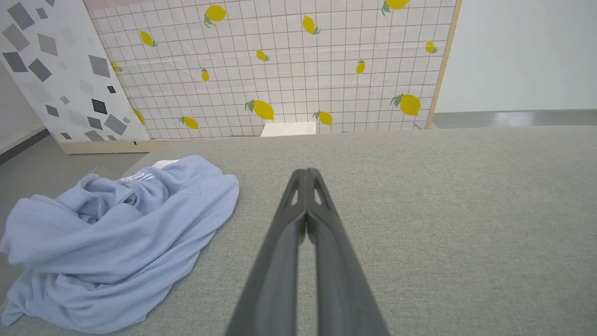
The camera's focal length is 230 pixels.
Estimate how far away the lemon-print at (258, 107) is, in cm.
91.2
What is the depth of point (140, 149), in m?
1.108
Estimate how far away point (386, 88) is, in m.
0.869
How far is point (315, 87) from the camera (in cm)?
88.5
